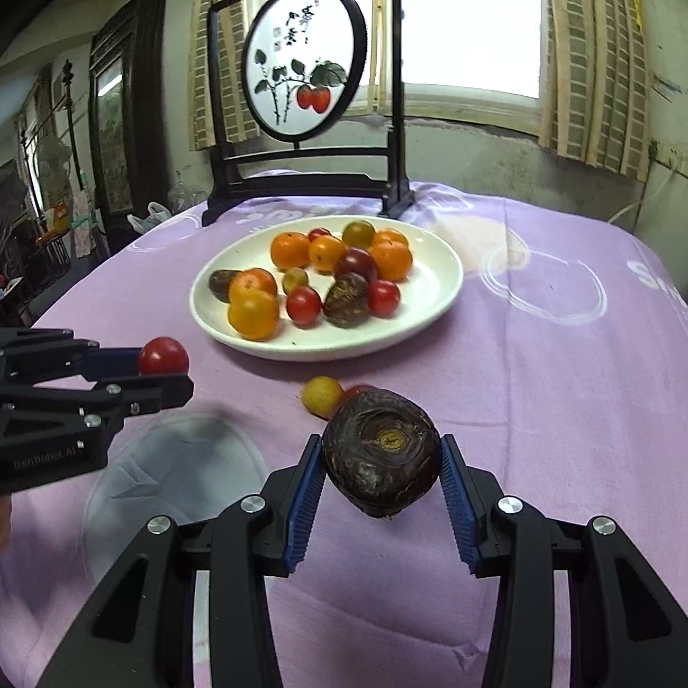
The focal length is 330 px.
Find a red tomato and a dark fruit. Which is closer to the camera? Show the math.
Red tomato: at (162, 356), depth: about 13.8 cm
Dark fruit: at (379, 440), depth: about 11.0 cm
Compare the depths: 11.0 < 13.8
Closer: dark fruit
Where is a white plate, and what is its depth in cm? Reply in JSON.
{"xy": [432, 285], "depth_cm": 29.9}
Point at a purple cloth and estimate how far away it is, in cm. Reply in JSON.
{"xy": [573, 378], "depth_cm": 22.0}
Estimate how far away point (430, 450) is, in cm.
11.0
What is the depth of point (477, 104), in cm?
74.7
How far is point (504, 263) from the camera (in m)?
0.33
